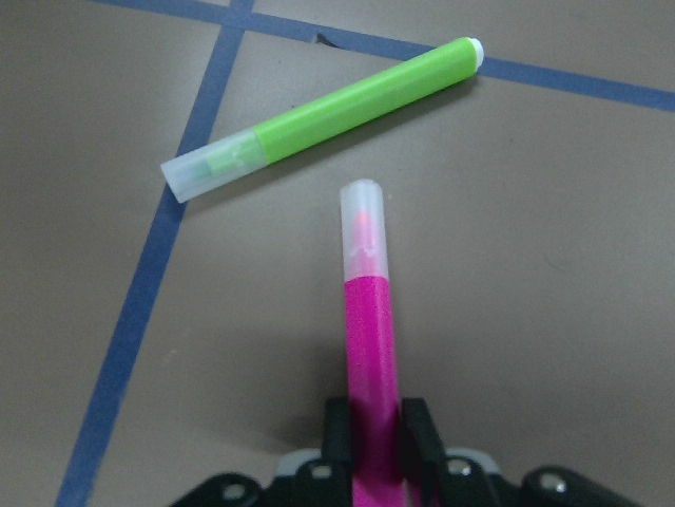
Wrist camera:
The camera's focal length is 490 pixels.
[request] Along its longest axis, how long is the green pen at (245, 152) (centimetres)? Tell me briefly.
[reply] The longest visible dimension of the green pen at (245, 152) is 13.0 cm.
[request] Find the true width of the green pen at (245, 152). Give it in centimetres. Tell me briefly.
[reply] Side to side, the width of the green pen at (245, 152) is about 1.5 cm.
